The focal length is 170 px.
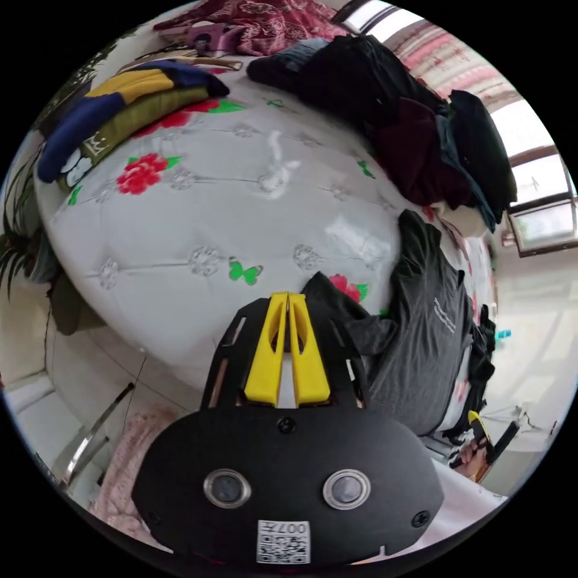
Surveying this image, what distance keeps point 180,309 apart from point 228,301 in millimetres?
52

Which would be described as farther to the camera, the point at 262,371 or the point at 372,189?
the point at 372,189

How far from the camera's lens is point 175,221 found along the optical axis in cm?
15.6

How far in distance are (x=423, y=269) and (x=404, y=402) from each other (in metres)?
0.276

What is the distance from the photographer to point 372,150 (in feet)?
0.995

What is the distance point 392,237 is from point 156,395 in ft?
4.150

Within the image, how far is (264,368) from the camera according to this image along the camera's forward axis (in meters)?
0.070

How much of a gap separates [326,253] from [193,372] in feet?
0.714

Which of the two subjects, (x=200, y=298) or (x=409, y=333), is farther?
(x=409, y=333)

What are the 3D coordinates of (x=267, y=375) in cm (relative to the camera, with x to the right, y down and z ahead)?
(-1.0, 3.5, 6.7)

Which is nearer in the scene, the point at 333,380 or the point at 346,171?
the point at 333,380

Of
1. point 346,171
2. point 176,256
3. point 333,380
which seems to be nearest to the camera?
point 333,380

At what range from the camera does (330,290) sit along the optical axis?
0.680 feet

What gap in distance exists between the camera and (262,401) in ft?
0.196

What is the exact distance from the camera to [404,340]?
25.6 cm

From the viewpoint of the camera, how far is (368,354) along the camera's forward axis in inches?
8.64

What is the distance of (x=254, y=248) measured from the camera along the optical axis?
0.188m

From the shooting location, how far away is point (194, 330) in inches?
6.15

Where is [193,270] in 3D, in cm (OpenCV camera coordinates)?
(-10.2, -2.5, 16.1)

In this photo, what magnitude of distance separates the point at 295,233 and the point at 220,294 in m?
0.118

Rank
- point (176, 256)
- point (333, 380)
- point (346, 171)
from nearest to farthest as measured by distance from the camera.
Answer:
point (333, 380)
point (176, 256)
point (346, 171)

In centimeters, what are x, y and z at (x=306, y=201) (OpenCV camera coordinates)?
(2.3, -13.1, 22.1)

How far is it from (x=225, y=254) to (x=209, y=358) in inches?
4.42
